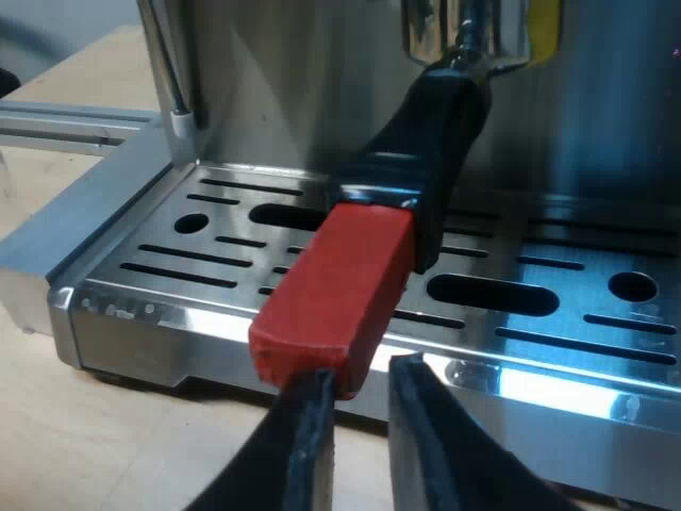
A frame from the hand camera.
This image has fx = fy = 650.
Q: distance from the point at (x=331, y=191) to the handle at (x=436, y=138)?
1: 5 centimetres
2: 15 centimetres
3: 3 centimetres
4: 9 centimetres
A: 3
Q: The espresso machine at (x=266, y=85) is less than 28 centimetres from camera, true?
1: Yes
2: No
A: 2
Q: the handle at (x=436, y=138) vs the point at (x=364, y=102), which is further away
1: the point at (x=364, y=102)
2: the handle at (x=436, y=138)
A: 1
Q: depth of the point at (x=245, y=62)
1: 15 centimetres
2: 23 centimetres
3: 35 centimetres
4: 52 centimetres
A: 3
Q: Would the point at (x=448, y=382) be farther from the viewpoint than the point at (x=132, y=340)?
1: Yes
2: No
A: 2
